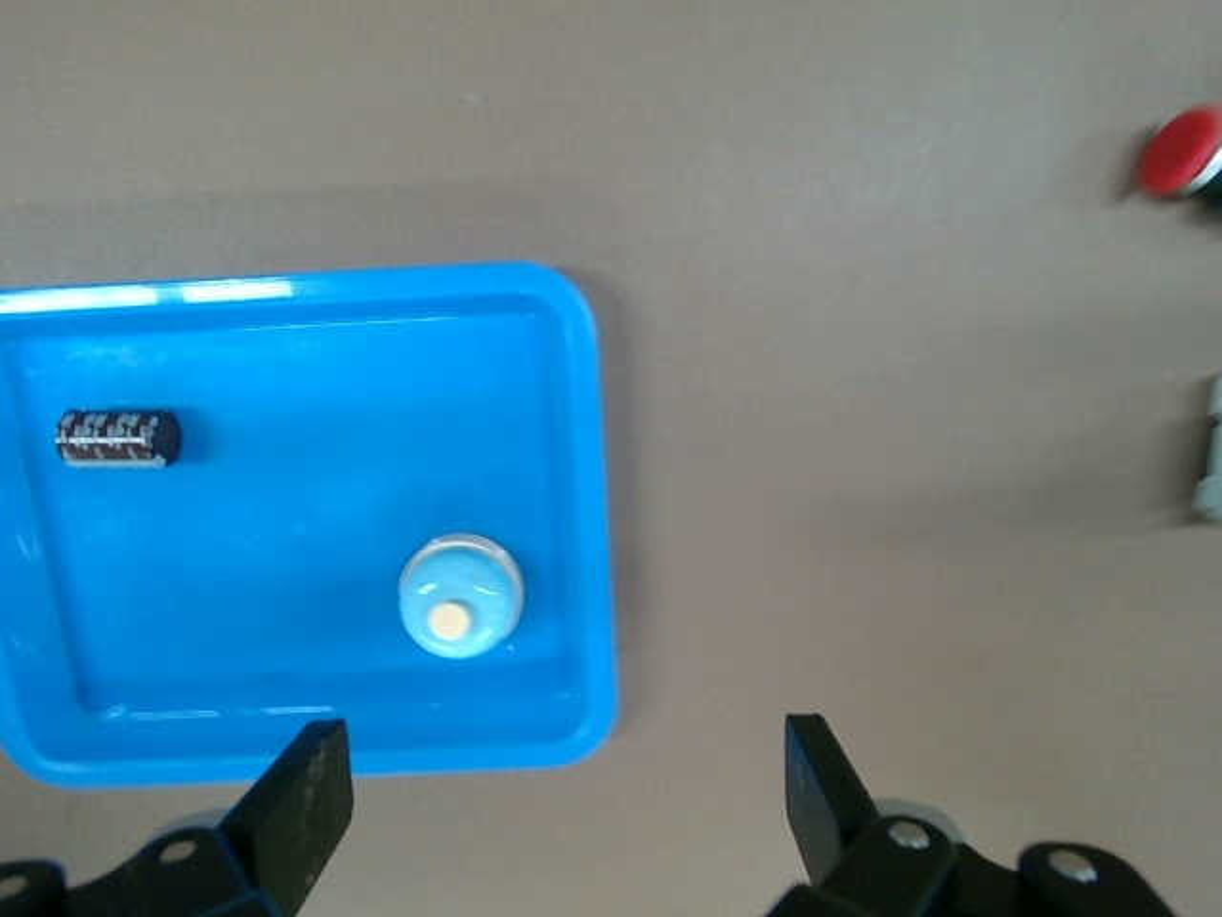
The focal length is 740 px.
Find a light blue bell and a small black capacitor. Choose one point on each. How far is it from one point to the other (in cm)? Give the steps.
Light blue bell: pixel (461, 595), depth ≈ 36.7 cm
Small black capacitor: pixel (117, 436), depth ≈ 35.6 cm
Offset in the image plane ≈ 18.3 cm
Depth offset = 36.7 - 35.6 = 1.1 cm
Distance = √(offset in the image plane² + depth offset²) = √(18.3² + 1.1²) = 18.3 cm
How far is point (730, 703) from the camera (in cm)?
42.2
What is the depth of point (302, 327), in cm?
37.3
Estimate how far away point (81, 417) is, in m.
0.36
